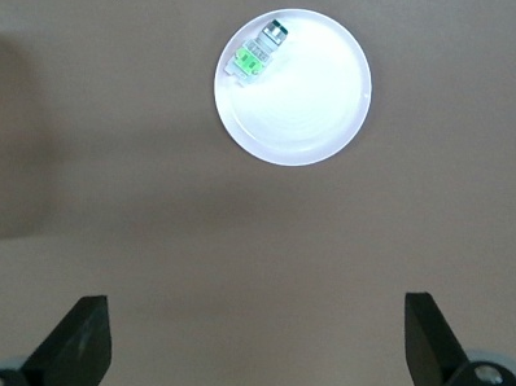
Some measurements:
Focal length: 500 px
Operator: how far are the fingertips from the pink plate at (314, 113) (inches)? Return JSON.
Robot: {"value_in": 17.6}
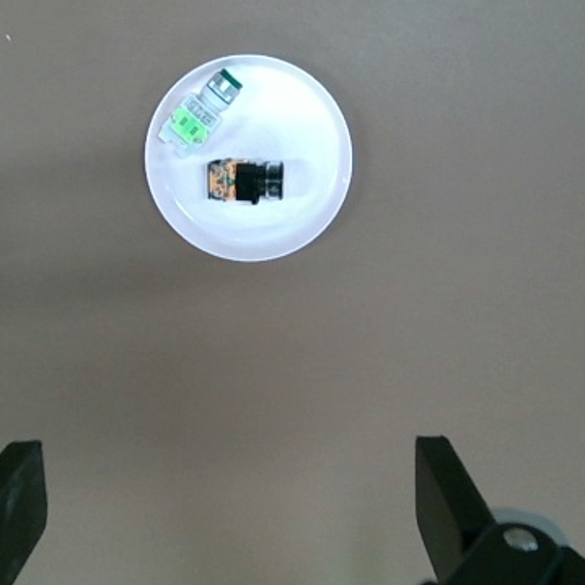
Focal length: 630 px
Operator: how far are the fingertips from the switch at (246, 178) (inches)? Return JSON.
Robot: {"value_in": 15.7}
